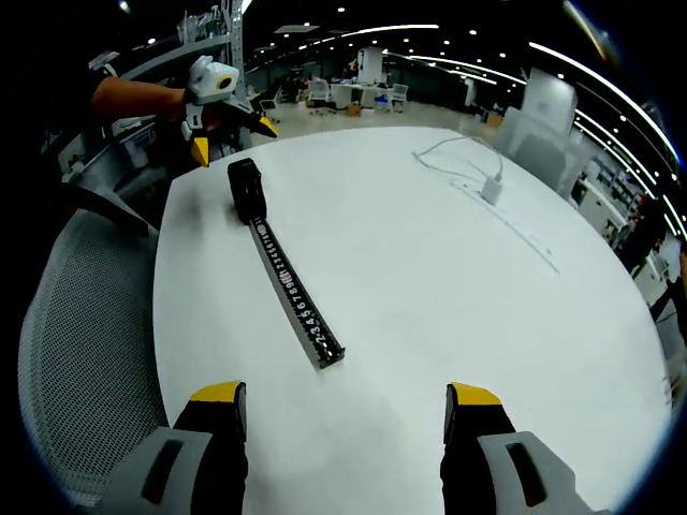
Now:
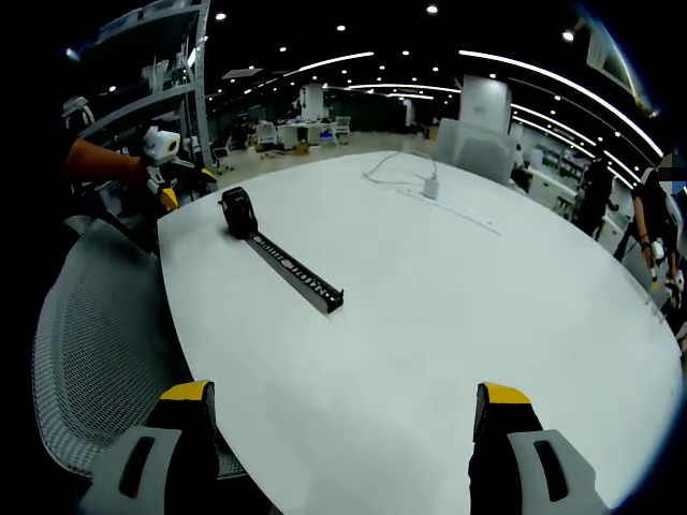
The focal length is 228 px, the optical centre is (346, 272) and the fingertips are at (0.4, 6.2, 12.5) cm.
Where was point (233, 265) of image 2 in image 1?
[228, 257]
